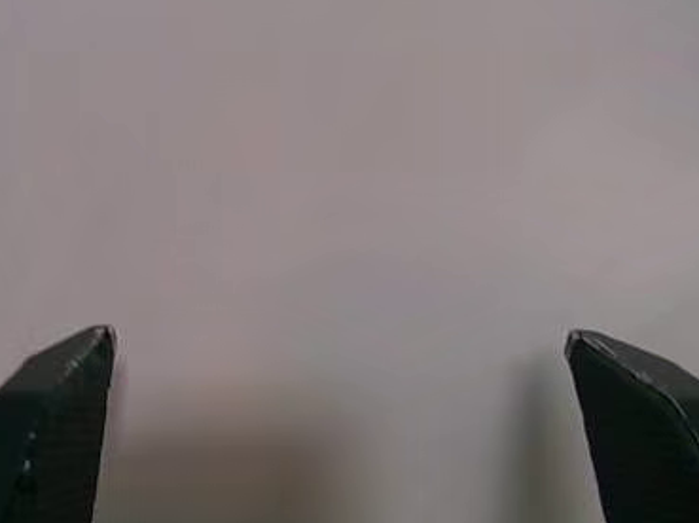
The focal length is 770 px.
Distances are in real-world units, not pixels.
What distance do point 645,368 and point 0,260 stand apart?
0.124m

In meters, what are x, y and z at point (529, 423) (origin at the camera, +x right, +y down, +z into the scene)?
(0.029, 0.026, 0.127)

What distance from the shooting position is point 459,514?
0.412ft

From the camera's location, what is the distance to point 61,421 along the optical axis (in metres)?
0.084

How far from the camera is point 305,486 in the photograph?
12.8cm

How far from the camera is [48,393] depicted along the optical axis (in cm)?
8.2

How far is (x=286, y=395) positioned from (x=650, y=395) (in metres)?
0.061

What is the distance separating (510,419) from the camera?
5.01 inches

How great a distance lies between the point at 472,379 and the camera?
0.130m

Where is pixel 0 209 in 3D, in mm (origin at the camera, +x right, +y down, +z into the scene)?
(-76, -11, 161)

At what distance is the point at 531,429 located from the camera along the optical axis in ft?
0.415

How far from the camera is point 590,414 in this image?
10.6 centimetres

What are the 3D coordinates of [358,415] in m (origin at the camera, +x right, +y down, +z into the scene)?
(0.001, 0.026, 0.130)

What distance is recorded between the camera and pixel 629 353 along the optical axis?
10.2 cm
